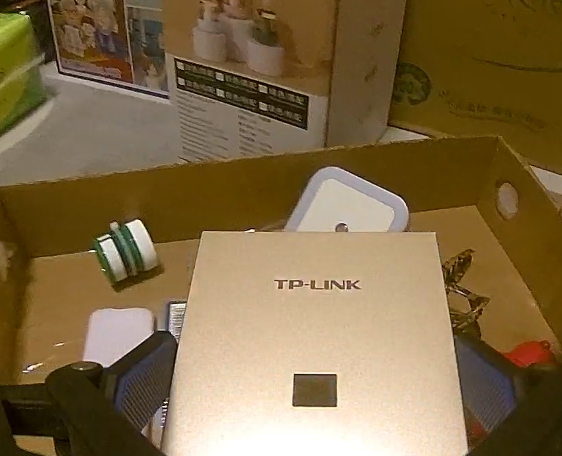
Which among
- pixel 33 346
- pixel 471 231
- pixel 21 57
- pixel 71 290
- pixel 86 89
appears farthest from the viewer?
pixel 86 89

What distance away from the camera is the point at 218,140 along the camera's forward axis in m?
0.369

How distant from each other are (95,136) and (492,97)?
0.344 metres

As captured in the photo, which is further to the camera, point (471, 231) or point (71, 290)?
point (471, 231)

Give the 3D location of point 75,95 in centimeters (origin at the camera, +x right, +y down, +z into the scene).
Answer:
(-21.2, -13.3, 48.1)

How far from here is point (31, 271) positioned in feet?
1.018

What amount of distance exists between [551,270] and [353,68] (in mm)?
180

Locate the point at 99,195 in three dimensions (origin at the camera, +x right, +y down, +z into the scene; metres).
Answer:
(-0.110, -0.019, 0.296)

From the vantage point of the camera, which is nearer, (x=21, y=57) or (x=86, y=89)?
(x=21, y=57)

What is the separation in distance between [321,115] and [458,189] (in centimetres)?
11.8

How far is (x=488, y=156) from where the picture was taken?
335 millimetres

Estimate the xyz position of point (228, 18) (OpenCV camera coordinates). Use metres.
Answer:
(-0.034, -0.130, 0.298)

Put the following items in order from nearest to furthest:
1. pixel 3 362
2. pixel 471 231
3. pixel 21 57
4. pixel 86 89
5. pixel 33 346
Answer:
pixel 3 362, pixel 33 346, pixel 471 231, pixel 21 57, pixel 86 89

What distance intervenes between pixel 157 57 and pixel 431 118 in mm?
255

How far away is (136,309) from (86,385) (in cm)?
20.0

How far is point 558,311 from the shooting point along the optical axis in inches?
10.95

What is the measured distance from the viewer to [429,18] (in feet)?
1.217

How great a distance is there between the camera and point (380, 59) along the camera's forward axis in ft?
1.170

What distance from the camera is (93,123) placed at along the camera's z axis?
44.3 cm

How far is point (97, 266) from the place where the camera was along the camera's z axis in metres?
0.317

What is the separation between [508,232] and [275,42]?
200 millimetres

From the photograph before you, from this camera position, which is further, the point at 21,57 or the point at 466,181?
the point at 21,57

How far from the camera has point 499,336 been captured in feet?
0.936
